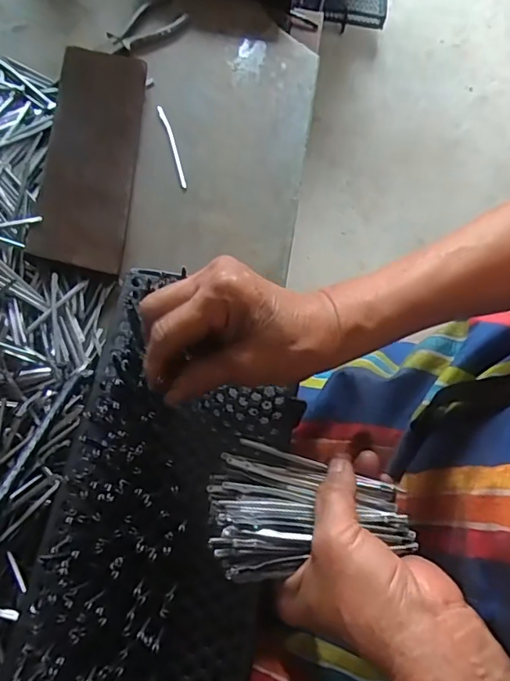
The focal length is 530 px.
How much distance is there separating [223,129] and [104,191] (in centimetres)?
14.6

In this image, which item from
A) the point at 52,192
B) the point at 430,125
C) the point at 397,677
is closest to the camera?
the point at 397,677

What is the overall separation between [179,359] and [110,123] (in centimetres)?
34.6

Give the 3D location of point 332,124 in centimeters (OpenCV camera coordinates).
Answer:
(17.4, -48.7, 118.7)

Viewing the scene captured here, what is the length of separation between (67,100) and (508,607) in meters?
0.56

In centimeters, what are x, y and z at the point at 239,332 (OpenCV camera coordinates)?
(-0.8, -0.5, 29.4)

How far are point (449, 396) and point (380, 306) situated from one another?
0.387 ft

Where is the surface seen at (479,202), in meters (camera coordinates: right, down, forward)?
(0.489, -0.300, 1.146)

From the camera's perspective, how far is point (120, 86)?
21.83 inches

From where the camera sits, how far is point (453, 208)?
112.5cm

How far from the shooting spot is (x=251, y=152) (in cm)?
55.8

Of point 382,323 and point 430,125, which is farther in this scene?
point 430,125

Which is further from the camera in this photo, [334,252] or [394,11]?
[394,11]

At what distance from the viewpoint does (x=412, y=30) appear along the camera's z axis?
134.6cm

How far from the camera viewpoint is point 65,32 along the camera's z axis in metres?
0.60

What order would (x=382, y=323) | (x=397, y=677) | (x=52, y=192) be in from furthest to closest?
(x=52, y=192), (x=382, y=323), (x=397, y=677)

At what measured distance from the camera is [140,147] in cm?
54.6

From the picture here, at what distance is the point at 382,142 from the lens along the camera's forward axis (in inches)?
47.28

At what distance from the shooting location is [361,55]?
4.208 feet

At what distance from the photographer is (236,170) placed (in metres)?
0.55

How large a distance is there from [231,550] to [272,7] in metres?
0.62

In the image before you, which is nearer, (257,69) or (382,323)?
(382,323)

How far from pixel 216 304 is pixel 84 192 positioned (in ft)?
0.97
